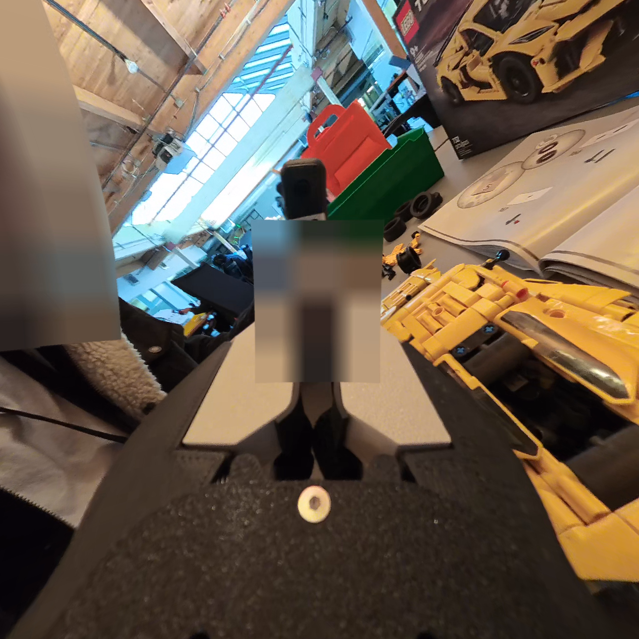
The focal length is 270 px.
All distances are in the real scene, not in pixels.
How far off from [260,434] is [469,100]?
58.5 cm

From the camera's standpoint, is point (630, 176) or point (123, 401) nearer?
point (630, 176)

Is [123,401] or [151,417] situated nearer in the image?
[151,417]

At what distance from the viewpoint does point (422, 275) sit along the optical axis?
0.833ft

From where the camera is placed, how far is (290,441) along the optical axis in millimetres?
76

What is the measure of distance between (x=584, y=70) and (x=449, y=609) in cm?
49.4

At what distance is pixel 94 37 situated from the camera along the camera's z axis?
2.744 meters

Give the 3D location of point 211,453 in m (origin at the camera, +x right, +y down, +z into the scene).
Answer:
(-0.025, 0.031, 0.062)

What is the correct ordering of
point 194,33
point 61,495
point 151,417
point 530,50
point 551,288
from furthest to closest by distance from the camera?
point 194,33, point 530,50, point 61,495, point 551,288, point 151,417

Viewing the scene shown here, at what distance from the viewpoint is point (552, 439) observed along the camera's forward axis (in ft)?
0.376

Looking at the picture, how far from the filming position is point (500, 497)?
54mm

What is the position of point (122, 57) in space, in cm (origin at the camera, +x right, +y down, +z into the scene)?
(-225.5, -300.7, 307.6)

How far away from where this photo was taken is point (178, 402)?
0.074 m

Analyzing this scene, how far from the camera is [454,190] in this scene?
45.4cm

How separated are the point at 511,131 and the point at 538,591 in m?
0.561

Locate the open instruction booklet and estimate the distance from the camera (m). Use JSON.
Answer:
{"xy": [553, 214], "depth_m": 0.213}

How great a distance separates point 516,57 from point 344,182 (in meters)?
0.761

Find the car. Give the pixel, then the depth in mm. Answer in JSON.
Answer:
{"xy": [501, 331], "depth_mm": 124}

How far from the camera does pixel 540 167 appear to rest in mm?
308
